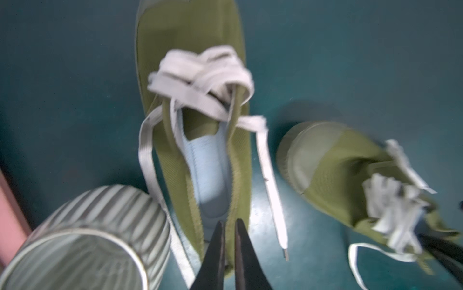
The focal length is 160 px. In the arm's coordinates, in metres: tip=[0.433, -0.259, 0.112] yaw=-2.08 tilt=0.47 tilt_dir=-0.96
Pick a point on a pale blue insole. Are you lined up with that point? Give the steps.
Pale blue insole: at (210, 176)
Going straight down, the gripper lands at: (212, 184)
Gap right in the image ≈ -0.002 m
Gap up in the image ≈ 0.009 m
Image right, in the arm's axes = (cos(yaw), sin(yaw)) = (cos(-2.08), sin(-2.08)) = (-0.487, -0.873)
Image up, in the arm's axes = (-sin(yaw), cos(yaw)) = (0.873, -0.487)
Move = gap right × image right + gap up × image up = -0.002 × (-0.487, -0.873) + 0.009 × (0.873, -0.487) = (0.009, -0.003) m
Target = tip + move = (0.433, -0.259) + (0.009, -0.003) = (0.442, -0.262) m
Length of the move = √(0.009² + (-0.003)²) = 0.009 m
Lined up (within 0.02 m)? 0.009 < 0.02, so yes
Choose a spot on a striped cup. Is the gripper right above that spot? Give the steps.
Striped cup: at (95, 225)
Going straight down, the gripper lands at: (212, 184)
Gap right in the image ≈ -0.082 m
Gap up in the image ≈ 0.000 m
Image right, in the arm's axes = (cos(yaw), sin(yaw)) = (cos(-2.08), sin(-2.08)) = (-0.487, -0.873)
Image up, in the arm's axes = (-sin(yaw), cos(yaw)) = (0.873, -0.487)
Move = gap right × image right + gap up × image up = -0.082 × (-0.487, -0.873) + 0.000 × (0.873, -0.487) = (0.040, 0.072) m
Target = tip + move = (0.433, -0.259) + (0.040, 0.072) = (0.473, -0.187) m
Length of the move = √(0.040² + 0.072²) = 0.082 m
Lined up (within 0.02 m)? 0.082 ≥ 0.02, so no
